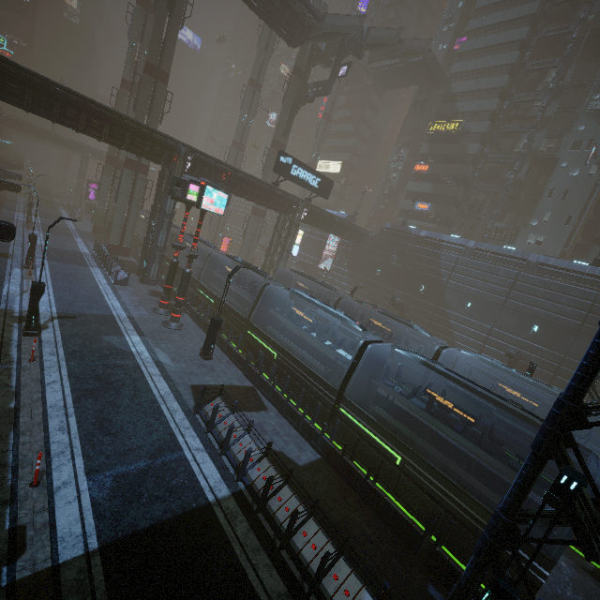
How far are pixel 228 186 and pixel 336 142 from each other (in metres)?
45.9

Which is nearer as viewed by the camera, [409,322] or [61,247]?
[409,322]

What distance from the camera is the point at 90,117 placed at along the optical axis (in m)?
20.3

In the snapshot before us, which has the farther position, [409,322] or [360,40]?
[360,40]

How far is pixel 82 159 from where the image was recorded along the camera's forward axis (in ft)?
205

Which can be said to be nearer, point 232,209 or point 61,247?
point 61,247

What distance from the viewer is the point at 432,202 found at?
153ft

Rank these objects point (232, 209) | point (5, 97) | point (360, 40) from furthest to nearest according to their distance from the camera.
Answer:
point (232, 209) > point (360, 40) > point (5, 97)

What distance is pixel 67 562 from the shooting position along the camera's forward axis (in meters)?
6.48

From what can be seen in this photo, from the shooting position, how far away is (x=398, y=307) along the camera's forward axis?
35.2 meters

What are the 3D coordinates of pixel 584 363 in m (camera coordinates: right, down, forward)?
(5.87, 1.31, 6.19)

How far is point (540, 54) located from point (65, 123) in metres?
56.9

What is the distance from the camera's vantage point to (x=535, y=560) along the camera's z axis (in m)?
8.52

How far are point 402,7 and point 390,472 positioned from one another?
261 feet

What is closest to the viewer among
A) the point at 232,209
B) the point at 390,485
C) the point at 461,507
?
the point at 461,507

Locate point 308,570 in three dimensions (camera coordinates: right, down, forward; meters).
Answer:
(0.23, 6.99, 7.75)

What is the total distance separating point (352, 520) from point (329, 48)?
49477 mm

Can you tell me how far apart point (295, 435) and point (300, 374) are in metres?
3.32

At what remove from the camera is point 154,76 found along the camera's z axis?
2925cm

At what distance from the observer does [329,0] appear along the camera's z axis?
246 ft

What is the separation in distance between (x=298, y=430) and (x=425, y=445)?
526cm

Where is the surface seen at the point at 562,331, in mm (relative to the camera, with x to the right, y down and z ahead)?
(23599, 2818, 26922)

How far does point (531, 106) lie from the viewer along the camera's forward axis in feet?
135
